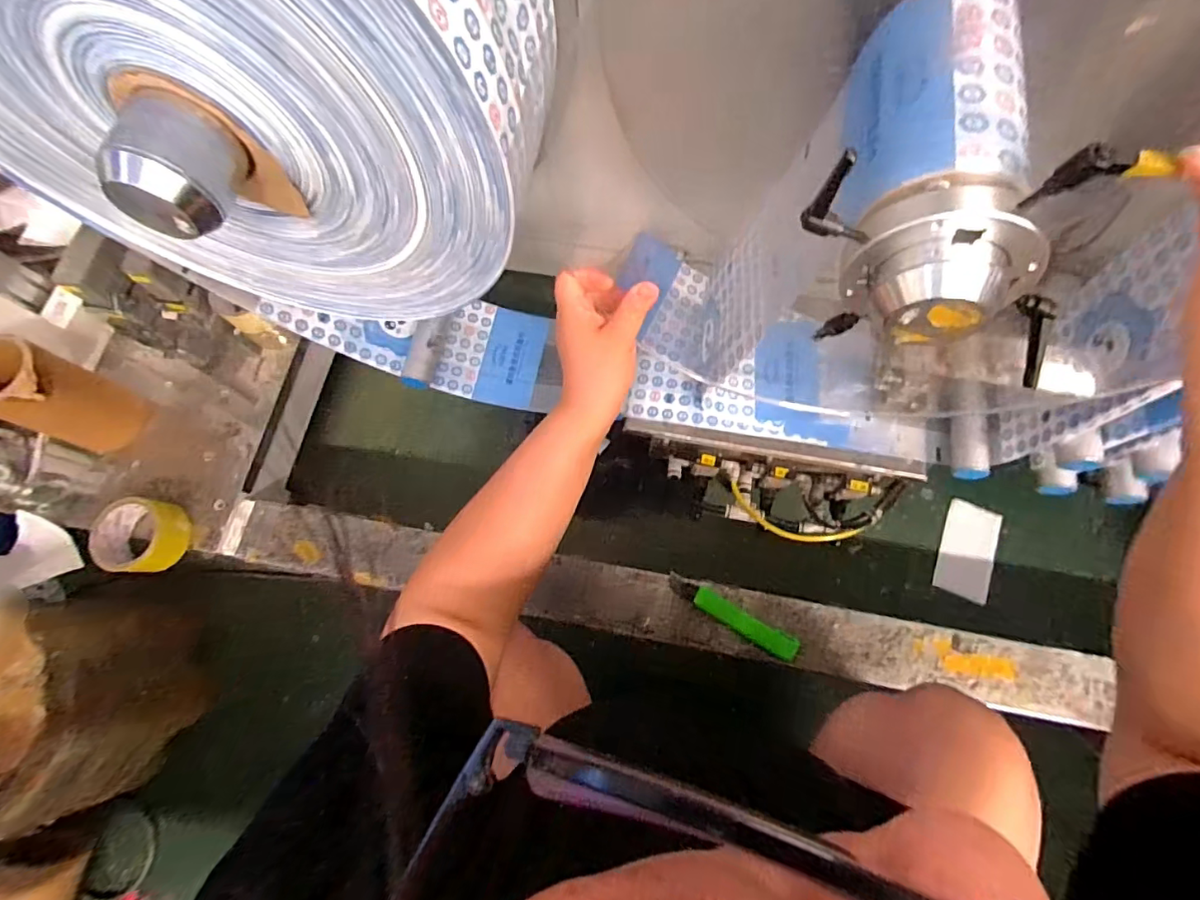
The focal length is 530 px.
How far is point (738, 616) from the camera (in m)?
0.648
